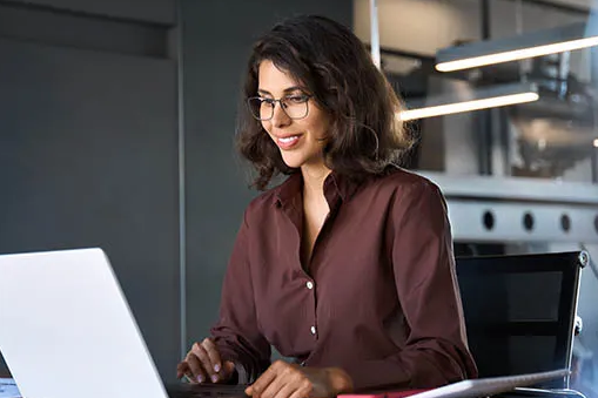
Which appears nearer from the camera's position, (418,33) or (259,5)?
(418,33)

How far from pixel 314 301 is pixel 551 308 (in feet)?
1.61

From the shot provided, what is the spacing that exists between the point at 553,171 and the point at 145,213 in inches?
76.5

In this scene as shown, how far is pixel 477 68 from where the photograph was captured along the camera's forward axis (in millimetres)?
4205

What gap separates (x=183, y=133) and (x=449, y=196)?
144 cm

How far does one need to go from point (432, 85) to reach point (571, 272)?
2182mm

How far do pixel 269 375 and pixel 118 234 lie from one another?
11.0ft

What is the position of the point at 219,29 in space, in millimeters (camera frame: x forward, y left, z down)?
(5257, 390, -826)

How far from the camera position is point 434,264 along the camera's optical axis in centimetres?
191

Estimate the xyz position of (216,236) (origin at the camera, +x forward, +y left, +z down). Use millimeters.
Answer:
(5207, 396, 181)

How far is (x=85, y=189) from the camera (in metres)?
4.77

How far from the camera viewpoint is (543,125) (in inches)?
158

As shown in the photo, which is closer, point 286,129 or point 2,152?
point 286,129

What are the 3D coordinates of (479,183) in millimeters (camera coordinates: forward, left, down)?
(4218, -704, -60)

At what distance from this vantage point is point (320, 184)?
2237mm

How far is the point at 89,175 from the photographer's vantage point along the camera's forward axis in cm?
479

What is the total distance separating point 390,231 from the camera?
2.07 metres

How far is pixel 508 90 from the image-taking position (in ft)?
13.5

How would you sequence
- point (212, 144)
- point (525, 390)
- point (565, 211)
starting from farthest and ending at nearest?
point (212, 144) > point (565, 211) > point (525, 390)

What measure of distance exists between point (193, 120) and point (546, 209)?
1.88m

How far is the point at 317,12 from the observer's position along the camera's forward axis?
5111mm

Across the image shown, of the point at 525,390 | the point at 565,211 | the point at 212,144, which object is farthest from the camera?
the point at 212,144

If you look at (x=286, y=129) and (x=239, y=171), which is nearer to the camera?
(x=286, y=129)
